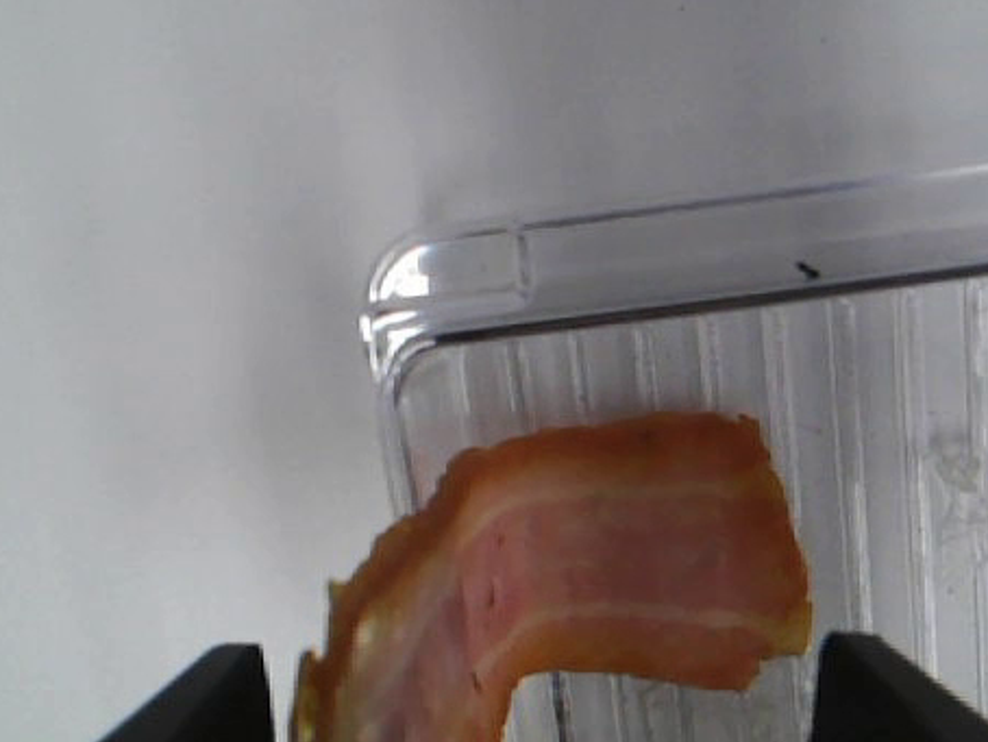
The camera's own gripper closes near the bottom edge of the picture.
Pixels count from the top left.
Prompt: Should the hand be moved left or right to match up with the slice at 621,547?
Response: Hmm, right.

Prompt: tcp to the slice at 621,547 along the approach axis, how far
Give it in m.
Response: It's 0.064m.

